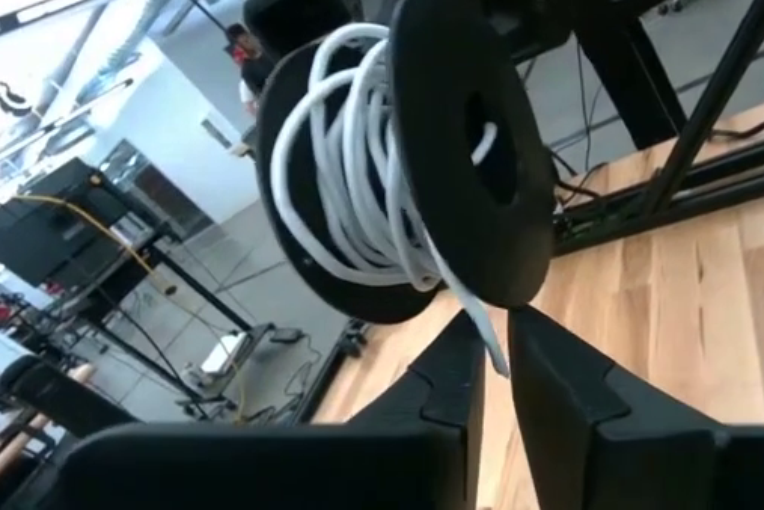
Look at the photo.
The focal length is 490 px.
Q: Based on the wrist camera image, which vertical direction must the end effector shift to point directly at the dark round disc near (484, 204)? Up.
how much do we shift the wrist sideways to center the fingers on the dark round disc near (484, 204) Left 3 millimetres.
